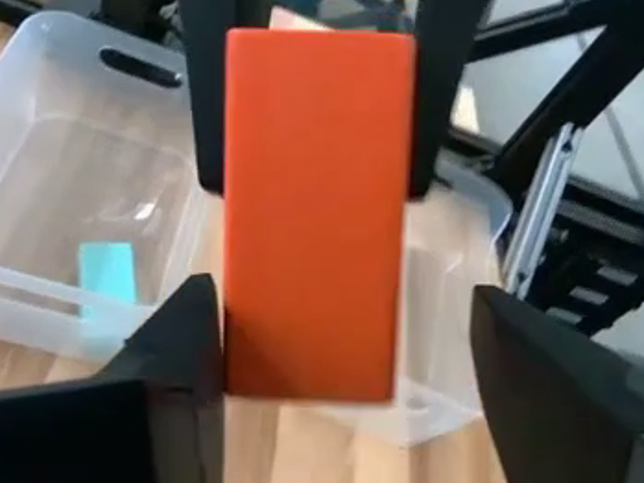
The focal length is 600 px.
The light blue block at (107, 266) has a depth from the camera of 0.358 m.
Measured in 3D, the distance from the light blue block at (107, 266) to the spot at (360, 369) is 0.288 m.
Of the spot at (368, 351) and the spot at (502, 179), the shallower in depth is the spot at (368, 351).
